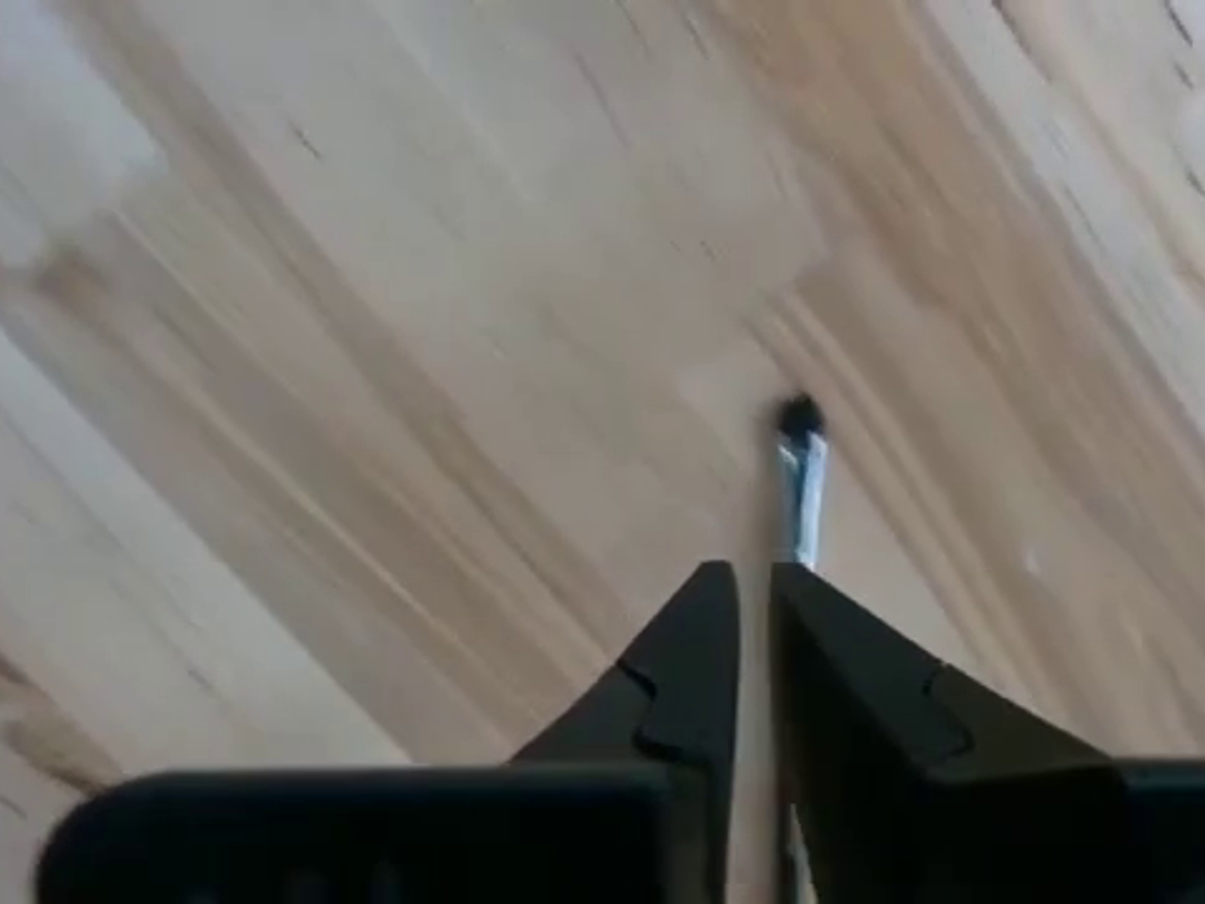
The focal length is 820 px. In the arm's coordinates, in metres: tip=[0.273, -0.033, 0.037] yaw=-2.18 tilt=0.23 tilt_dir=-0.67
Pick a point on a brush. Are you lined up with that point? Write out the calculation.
Brush: at (802, 478)
Spot straight below the gripper: (734, 517)
Error right in the image ≈ 0.013 m
Error up in the image ≈ 0.008 m
Image right, in the arm's axes = (cos(yaw), sin(yaw)) = (cos(-2.18), sin(-2.18)) = (-0.572, -0.820)
Image up, in the arm's axes = (-sin(yaw), cos(yaw)) = (0.820, -0.572)
Move = error right * image right + error up * image up = 0.013 * (-0.572, -0.820) + 0.008 * (0.820, -0.572) = (-0.001, -0.015) m
Target = tip + move = (0.273, -0.033) + (-0.001, -0.015) = (0.272, -0.048) m
Length of the move = sqrt((-0.001)^2 + (-0.015)^2) = 0.015 m
Lined up (within 0.02 m)? 0.015 < 0.02, so yes
